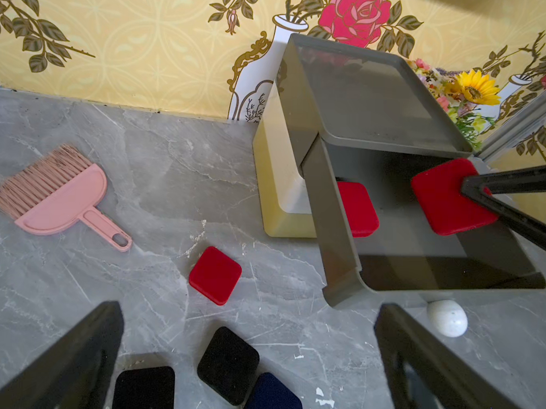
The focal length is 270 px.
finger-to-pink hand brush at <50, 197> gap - 389 millimetres
